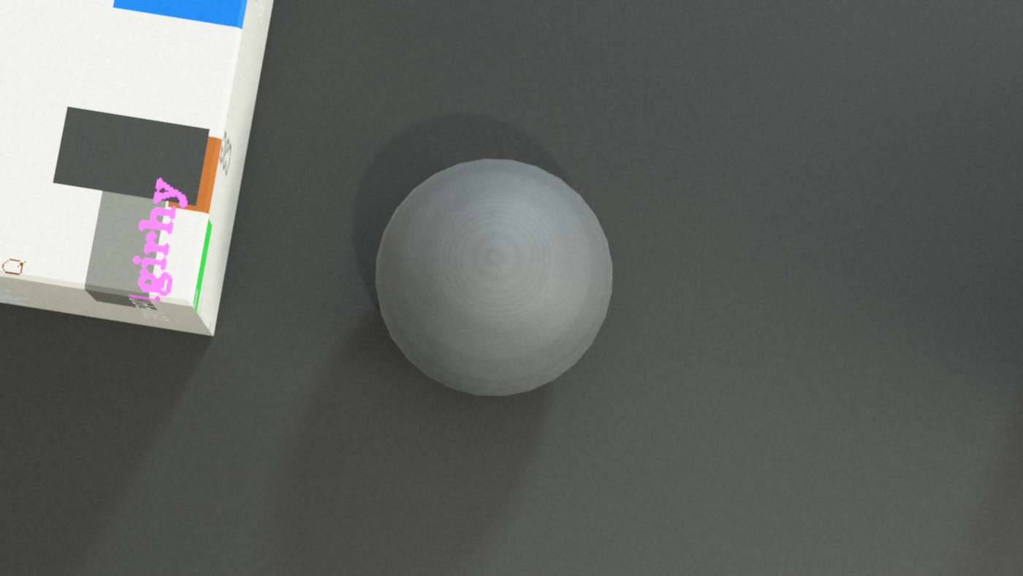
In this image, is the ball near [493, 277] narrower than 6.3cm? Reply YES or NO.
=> YES.
